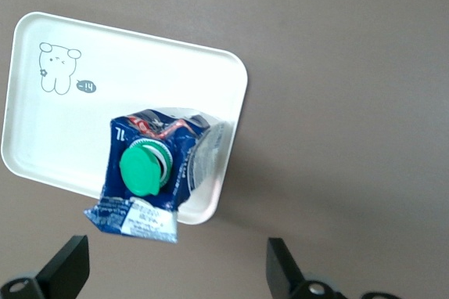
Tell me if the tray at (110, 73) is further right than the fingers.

no

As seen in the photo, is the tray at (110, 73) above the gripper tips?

Yes.

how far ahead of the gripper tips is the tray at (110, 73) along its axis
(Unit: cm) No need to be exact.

Approximately 23 centimeters.

